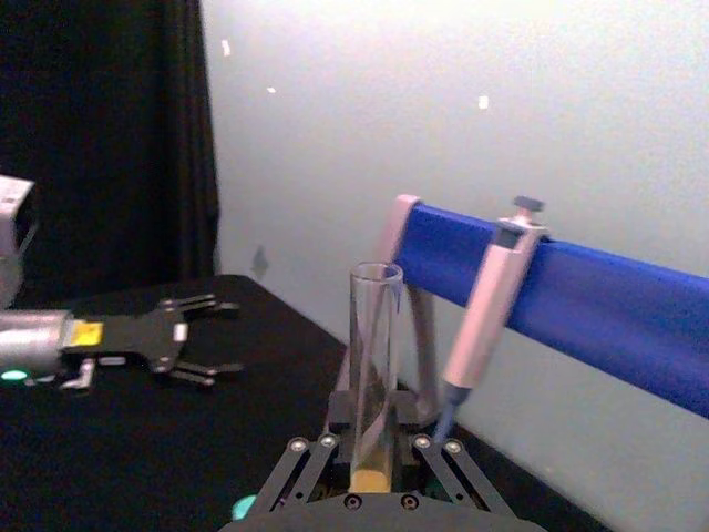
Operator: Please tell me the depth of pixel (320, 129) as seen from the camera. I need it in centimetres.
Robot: I'd estimate 66cm.
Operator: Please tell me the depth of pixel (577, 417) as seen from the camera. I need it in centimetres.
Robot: I'd estimate 41cm.
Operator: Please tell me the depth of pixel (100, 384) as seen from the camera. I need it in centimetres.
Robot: I'd estimate 54cm.
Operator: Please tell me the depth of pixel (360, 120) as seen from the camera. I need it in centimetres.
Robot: I'd estimate 58cm.
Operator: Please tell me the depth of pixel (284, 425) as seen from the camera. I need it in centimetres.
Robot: I'd estimate 49cm.
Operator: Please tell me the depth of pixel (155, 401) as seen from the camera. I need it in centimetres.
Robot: I'd estimate 51cm.
